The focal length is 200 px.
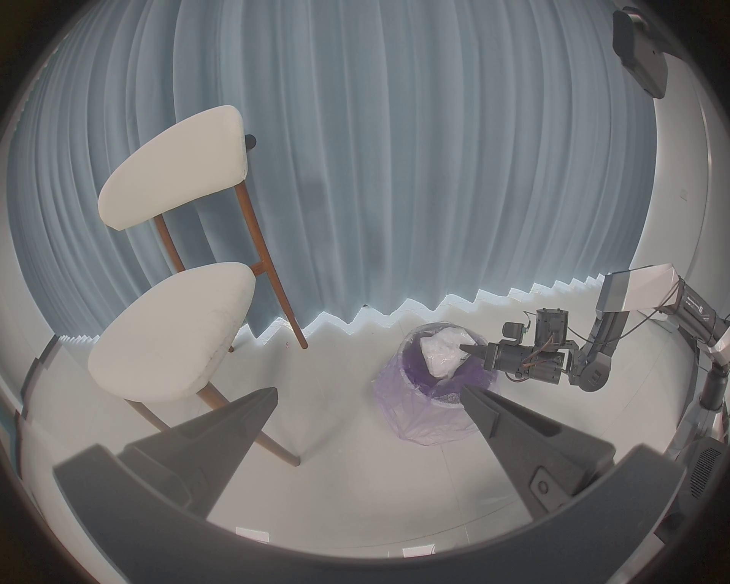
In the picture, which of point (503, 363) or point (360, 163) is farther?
point (360, 163)

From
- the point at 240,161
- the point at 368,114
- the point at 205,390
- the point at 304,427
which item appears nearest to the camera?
the point at 205,390

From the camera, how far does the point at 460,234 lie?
2.438 feet

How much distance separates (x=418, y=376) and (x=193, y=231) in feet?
2.493

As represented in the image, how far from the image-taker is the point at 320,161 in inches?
18.34

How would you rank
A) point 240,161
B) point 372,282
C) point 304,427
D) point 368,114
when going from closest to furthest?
point 240,161, point 368,114, point 304,427, point 372,282

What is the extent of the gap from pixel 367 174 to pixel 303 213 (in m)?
0.256

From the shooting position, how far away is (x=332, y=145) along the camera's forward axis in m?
0.466

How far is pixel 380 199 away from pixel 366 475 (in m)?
0.781

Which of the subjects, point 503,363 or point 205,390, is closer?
point 205,390

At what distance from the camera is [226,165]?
291mm

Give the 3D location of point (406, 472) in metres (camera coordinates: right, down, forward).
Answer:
(0.110, 0.466, 0.397)

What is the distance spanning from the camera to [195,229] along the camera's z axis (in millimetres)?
491

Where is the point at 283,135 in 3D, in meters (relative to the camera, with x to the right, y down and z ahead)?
(-0.239, -0.462, 0.461)

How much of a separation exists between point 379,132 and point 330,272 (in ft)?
1.560

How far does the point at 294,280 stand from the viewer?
703 mm

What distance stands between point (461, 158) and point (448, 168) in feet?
0.166

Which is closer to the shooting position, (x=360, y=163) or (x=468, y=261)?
(x=360, y=163)

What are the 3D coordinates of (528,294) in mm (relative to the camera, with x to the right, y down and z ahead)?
(934, 13, 924)

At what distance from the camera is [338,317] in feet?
2.705

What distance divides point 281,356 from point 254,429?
0.735 meters

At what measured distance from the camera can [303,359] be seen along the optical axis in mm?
711

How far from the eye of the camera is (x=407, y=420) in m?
0.343
